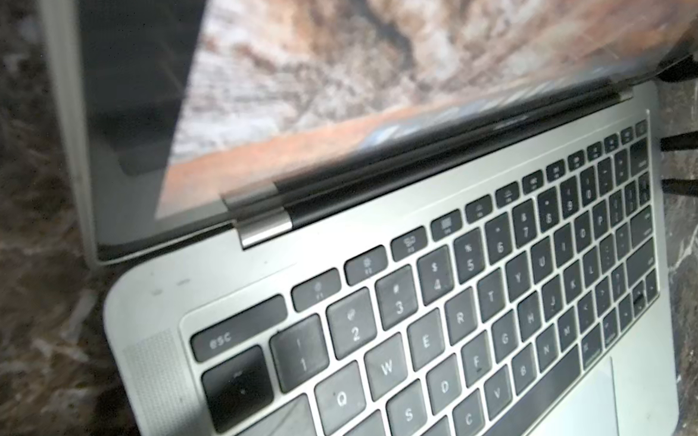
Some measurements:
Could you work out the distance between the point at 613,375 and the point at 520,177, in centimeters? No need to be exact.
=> approx. 13 cm
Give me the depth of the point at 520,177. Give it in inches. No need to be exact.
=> approx. 7 in
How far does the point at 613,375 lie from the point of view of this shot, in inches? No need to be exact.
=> approx. 9 in
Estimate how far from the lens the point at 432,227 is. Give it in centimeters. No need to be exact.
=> approx. 14 cm
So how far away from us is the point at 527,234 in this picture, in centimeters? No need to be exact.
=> approx. 18 cm
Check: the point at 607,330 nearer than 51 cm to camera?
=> yes
